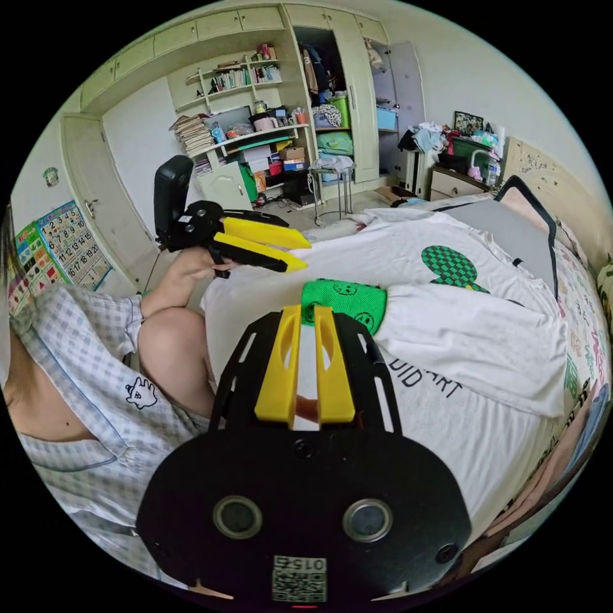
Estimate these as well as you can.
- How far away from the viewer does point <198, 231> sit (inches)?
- roughly 6.3 in
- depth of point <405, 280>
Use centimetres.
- roughly 26.8 cm
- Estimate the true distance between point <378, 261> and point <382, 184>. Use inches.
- roughly 93.6 in
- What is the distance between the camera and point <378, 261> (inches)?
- roughly 12.0 in
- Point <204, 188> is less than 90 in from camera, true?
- yes
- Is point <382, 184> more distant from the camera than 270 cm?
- no
